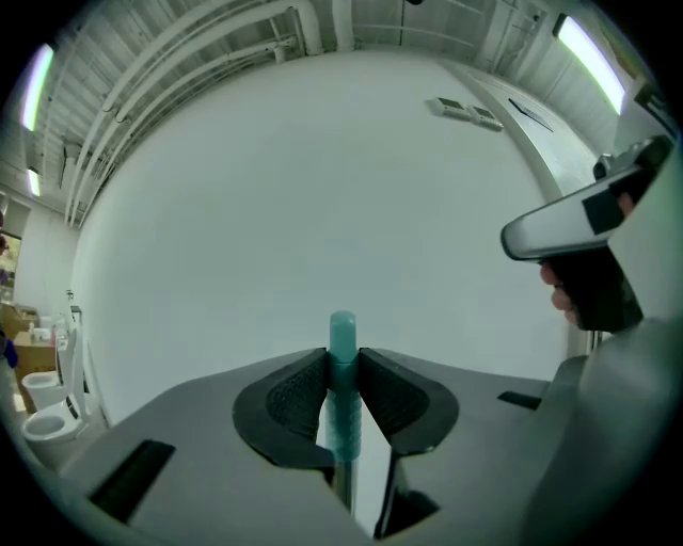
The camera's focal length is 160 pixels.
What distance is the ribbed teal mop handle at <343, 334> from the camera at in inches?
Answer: 4.1
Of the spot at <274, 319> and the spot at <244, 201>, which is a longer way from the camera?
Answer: spot at <244, 201>
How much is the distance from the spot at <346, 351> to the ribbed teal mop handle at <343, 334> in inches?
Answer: 0.5
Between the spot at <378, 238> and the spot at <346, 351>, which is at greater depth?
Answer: spot at <378, 238>
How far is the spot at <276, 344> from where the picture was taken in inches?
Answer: 8.0
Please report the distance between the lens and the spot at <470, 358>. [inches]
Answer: 7.0
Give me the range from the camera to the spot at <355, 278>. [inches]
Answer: 8.3
